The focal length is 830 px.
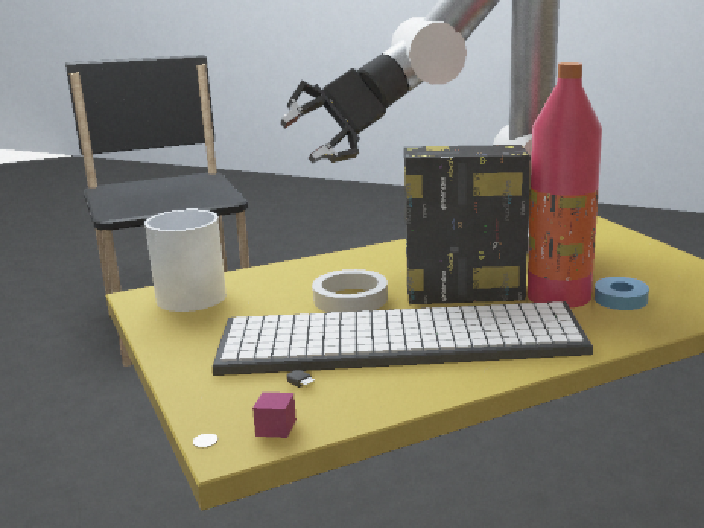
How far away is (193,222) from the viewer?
3.863ft

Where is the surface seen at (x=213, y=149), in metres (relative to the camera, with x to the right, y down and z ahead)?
(-0.459, -0.383, 2.879)

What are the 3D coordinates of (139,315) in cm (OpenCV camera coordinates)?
(-27.4, 6.7, 112.4)

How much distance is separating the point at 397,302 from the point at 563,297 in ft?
0.727

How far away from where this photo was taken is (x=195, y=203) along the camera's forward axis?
8.480ft

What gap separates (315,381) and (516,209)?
1.136 feet

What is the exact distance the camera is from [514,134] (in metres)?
1.238

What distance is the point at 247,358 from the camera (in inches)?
37.68

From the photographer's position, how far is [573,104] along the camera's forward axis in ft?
3.274

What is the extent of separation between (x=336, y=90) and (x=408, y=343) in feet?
1.359

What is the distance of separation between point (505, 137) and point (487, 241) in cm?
26.0

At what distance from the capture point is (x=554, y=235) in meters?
1.044

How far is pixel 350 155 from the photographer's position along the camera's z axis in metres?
1.189

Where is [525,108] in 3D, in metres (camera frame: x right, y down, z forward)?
(0.255, -0.230, 1.213)

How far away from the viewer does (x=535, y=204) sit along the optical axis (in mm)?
1053

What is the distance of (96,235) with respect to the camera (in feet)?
9.339
